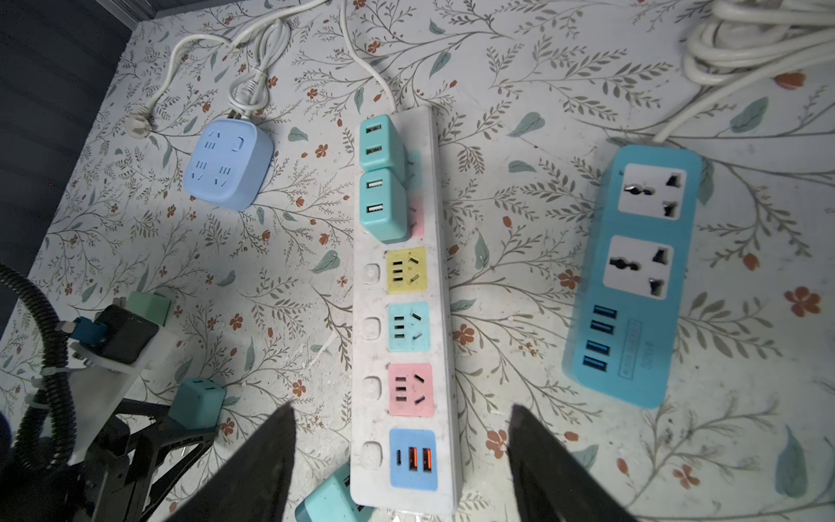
[request] In a left-to-right scan of the image, is the blue square socket block at (198,399) met after or before the midpoint? Format: JSON
[reply] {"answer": "before"}
[request] To have a horizontal scan of the image reach the blue square socket block at (198,399) only after the teal plug at (384,205), should it begin at the right or left edge? Format: JSON
[reply] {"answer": "right"}
